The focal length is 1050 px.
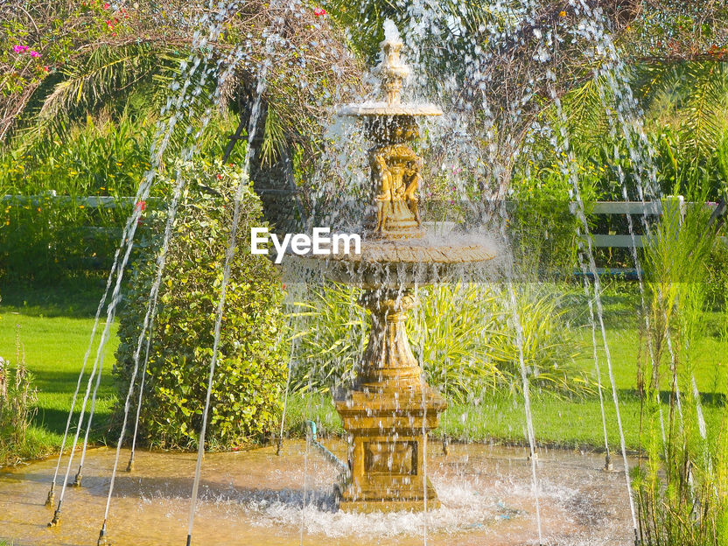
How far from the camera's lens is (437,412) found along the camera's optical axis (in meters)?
5.73

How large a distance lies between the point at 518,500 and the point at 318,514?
113 cm

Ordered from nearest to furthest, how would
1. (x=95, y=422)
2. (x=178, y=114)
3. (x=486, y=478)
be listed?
(x=486, y=478) < (x=95, y=422) < (x=178, y=114)

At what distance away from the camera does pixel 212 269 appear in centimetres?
676

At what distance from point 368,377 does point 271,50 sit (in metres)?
2.67

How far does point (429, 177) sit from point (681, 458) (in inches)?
236

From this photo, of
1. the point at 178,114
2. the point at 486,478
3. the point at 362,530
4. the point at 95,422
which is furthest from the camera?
the point at 178,114

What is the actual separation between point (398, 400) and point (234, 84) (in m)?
3.54

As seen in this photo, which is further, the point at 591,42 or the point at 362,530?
the point at 591,42

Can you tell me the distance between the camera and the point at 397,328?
232 inches

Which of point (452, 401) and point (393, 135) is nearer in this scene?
point (393, 135)

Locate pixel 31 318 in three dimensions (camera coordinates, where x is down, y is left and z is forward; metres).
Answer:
(0.52, 3.87, 12.29)

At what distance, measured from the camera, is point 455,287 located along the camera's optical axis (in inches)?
349

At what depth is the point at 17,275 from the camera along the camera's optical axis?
1418cm

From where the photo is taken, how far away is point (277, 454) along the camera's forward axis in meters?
6.93

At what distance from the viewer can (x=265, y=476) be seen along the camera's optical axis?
638 centimetres

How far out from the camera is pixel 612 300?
12.3 m

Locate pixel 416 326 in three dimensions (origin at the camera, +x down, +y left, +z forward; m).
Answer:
(0.42, -0.41, 8.11)

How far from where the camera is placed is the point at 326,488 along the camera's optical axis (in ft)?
20.1

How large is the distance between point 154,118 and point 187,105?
4394 mm

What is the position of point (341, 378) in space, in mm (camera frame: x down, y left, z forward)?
(813, 171, 8107)

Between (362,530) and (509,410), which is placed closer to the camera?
(362,530)

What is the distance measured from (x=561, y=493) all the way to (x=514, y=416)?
6.58 feet
